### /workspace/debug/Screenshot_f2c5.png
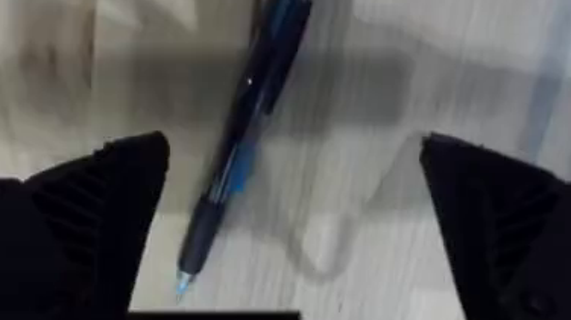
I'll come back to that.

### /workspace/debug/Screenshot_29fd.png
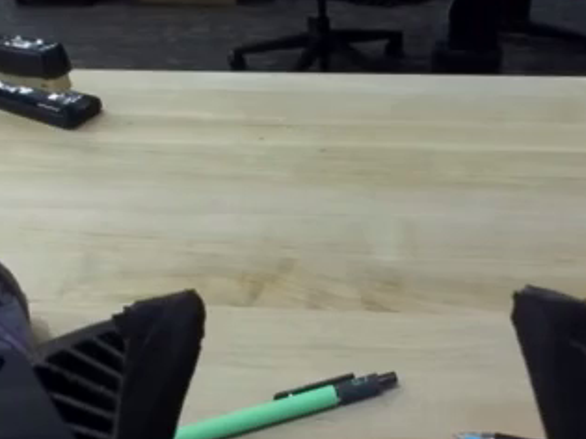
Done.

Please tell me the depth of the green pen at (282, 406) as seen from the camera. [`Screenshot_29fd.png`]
33.7 cm
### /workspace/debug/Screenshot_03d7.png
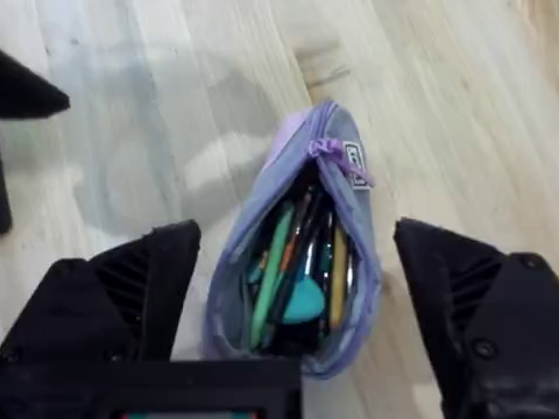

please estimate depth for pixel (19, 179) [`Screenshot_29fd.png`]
53.6 cm
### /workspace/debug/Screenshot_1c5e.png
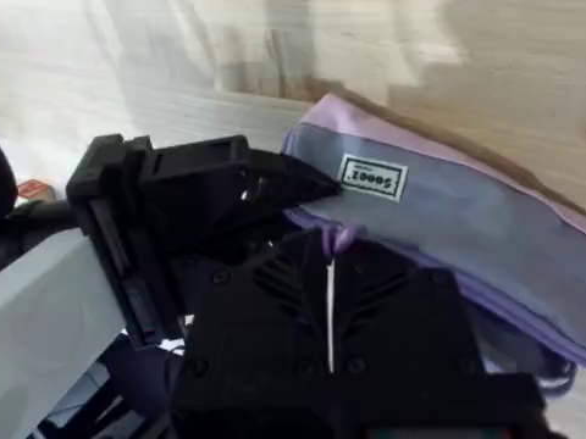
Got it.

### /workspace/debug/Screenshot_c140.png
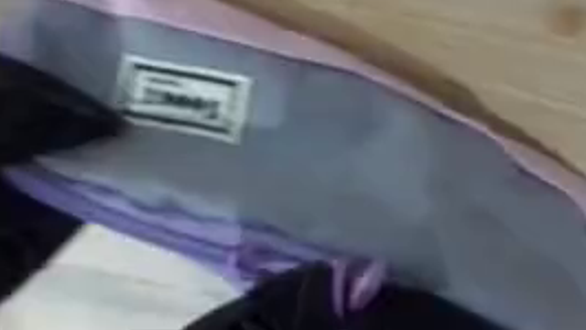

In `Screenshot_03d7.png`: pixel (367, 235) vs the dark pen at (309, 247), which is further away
The dark pen at (309, 247)
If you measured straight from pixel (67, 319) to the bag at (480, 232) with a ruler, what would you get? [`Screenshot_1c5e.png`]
19.7 cm
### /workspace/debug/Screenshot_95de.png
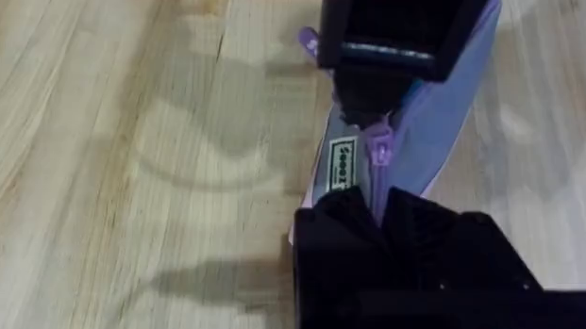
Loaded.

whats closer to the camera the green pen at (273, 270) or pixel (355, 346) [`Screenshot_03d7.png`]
Pixel (355, 346)
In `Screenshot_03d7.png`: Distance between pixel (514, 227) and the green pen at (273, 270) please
21.8 cm
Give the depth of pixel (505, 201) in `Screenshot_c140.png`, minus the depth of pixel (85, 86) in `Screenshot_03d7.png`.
-16.9 cm
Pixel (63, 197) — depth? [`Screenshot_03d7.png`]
38.7 cm
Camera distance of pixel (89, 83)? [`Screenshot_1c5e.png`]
39.3 cm
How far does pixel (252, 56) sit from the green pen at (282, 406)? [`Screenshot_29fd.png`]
258.2 cm
